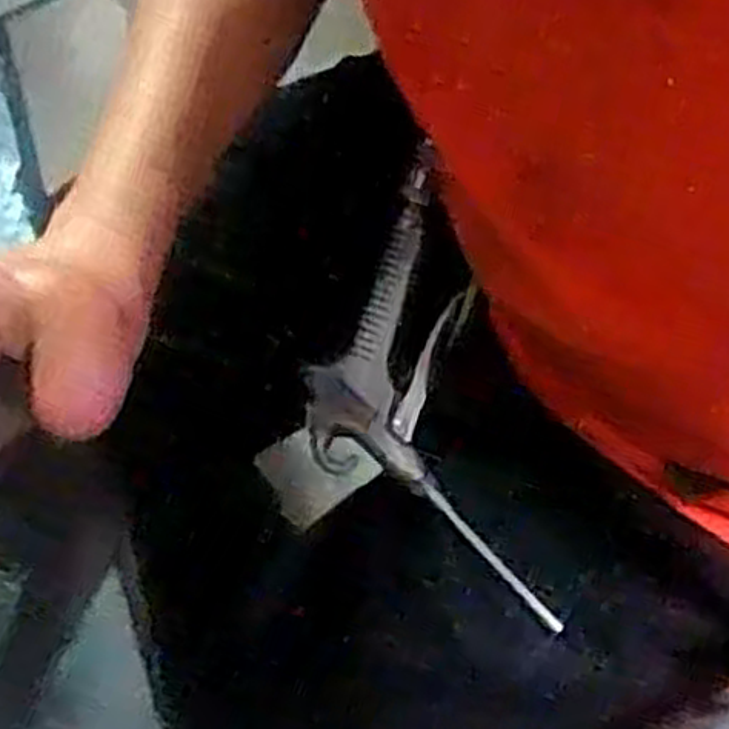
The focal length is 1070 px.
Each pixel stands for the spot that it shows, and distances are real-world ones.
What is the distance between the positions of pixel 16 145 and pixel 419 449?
0.227 meters

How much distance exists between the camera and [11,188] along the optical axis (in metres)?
0.470

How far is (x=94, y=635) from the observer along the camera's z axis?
37.6 centimetres

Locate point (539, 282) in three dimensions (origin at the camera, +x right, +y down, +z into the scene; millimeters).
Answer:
(63, -30, 384)

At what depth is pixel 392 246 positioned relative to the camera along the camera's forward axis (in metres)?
0.520

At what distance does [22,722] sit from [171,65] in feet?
0.828

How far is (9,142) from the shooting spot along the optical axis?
1.588 ft

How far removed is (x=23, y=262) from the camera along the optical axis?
0.370 meters

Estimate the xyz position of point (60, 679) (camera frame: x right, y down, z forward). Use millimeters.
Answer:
(-104, 108, 369)

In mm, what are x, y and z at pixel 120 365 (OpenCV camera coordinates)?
(-84, 0, 373)

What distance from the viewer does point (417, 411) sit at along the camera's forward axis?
507 mm

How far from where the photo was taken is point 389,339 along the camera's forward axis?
1.699 feet

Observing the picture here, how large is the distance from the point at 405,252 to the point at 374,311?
0.106ft

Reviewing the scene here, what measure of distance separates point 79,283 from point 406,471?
189 millimetres

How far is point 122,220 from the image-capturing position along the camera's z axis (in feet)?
1.326

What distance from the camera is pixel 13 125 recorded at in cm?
49.1
